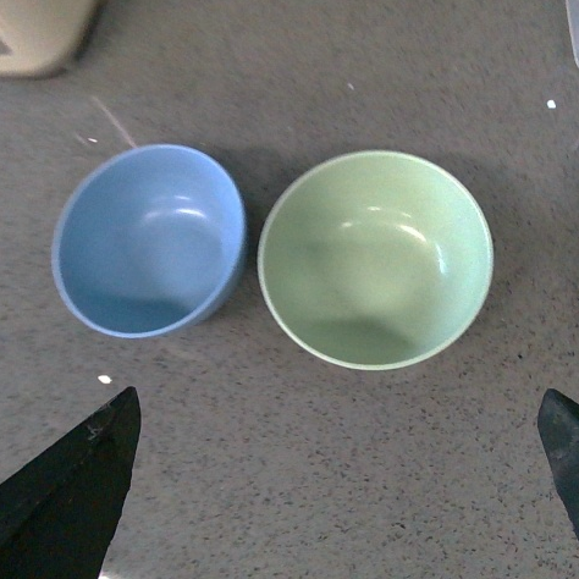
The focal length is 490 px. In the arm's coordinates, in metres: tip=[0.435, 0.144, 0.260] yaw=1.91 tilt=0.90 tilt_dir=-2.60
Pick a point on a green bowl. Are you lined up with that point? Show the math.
Green bowl: at (375, 258)
Spot straight below the gripper: (381, 447)
Gap right in the picture: about 0.002 m
Gap up in the picture: about 0.120 m
Picture right, in the arm's axes = (cos(yaw), sin(yaw)) = (cos(1.91), sin(1.91)) = (-0.333, 0.943)
Picture up, in the arm's axes = (-sin(yaw), cos(yaw)) = (-0.943, -0.333)
Move = gap right * picture right + gap up * picture up = 0.002 * (-0.333, 0.943) + 0.120 * (-0.943, -0.333) = (-0.114, -0.038) m
Goal = tip + move = (0.435, 0.144) + (-0.114, -0.038) = (0.321, 0.106) m
Length of the move = sqrt((-0.114)^2 + (-0.038)^2) = 0.120 m
Lined up (within 0.02 m)? 0.120 >= 0.02, so no
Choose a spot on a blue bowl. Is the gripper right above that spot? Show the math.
Blue bowl: at (148, 238)
Spot straight below the gripper: (381, 447)
Gap right in the picture: about -0.161 m
Gap up in the picture: about 0.144 m
Picture right, in the arm's axes = (cos(yaw), sin(yaw)) = (cos(1.91), sin(1.91)) = (-0.333, 0.943)
Picture up, in the arm's axes = (-sin(yaw), cos(yaw)) = (-0.943, -0.333)
Move = gap right * picture right + gap up * picture up = -0.161 * (-0.333, 0.943) + 0.144 * (-0.943, -0.333) = (-0.082, -0.200) m
Goal = tip + move = (0.435, 0.144) + (-0.082, -0.200) = (0.353, -0.056) m
Length of the move = sqrt((-0.082)^2 + (-0.200)^2) = 0.216 m
Lined up (within 0.02 m)? 0.216 >= 0.02, so no
